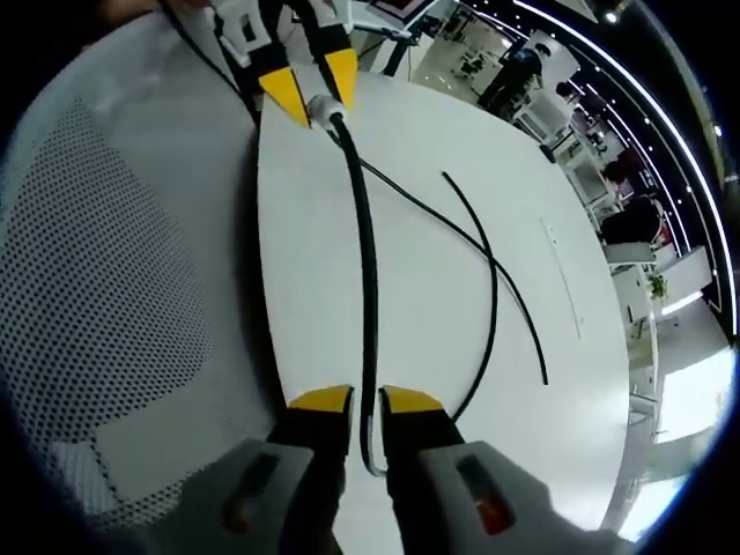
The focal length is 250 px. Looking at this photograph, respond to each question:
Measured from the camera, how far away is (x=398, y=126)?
375mm

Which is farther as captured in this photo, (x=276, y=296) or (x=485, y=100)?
(x=485, y=100)

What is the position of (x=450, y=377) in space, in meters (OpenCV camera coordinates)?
(0.089, 0.106, 0.246)

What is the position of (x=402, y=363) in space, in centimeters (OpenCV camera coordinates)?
(3.3, 8.2, 23.5)

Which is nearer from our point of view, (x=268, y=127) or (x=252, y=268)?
(x=252, y=268)

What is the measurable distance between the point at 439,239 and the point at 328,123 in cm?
22.1

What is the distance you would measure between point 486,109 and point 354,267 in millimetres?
3632

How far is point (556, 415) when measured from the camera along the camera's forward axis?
285 millimetres

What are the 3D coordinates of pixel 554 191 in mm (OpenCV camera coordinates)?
(597, -294, 585)

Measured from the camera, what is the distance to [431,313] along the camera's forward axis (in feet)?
0.87

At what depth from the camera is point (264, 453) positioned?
0.05m

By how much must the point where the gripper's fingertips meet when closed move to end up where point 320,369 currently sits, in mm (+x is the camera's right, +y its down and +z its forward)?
(-49, 17, 83)

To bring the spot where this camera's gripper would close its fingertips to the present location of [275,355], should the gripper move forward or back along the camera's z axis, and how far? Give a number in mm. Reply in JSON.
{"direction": "forward", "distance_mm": 74}

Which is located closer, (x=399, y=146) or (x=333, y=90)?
(x=333, y=90)

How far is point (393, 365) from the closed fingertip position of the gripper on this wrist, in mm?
110

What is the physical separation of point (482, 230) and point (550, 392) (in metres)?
0.30

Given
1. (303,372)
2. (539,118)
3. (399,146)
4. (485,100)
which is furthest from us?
(485,100)

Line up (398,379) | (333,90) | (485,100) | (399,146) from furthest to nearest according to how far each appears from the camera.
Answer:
(485,100) → (399,146) → (398,379) → (333,90)

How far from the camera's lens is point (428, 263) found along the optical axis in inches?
11.32

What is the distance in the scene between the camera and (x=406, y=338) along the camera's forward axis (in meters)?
0.25

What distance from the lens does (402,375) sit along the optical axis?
231 millimetres

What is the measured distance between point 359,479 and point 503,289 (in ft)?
1.01

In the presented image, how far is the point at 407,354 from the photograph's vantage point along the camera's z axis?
0.24 m

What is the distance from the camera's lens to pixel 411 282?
27.0cm

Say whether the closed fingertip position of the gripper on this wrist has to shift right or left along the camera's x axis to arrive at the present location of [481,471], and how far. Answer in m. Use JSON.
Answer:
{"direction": "right", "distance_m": 0.024}

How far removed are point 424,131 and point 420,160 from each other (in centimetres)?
10.7

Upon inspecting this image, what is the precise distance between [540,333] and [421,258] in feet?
0.82
